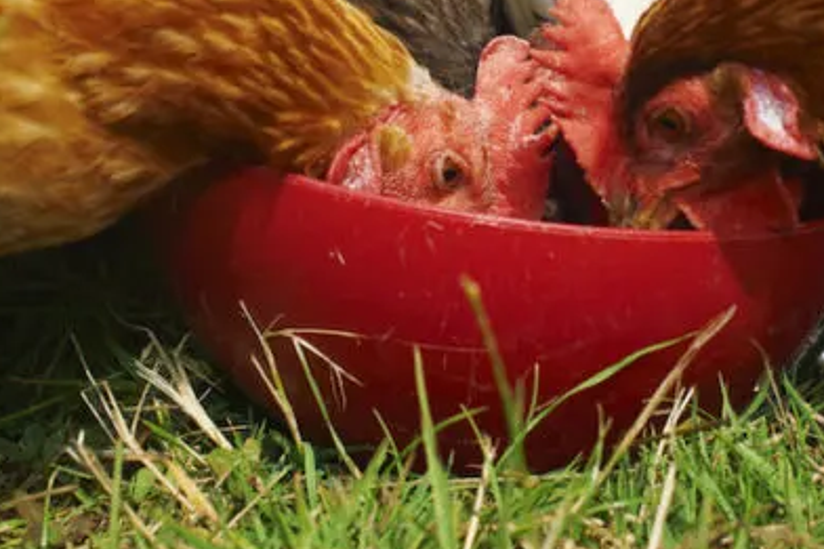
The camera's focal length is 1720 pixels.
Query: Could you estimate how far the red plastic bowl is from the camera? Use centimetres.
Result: 43.9cm.
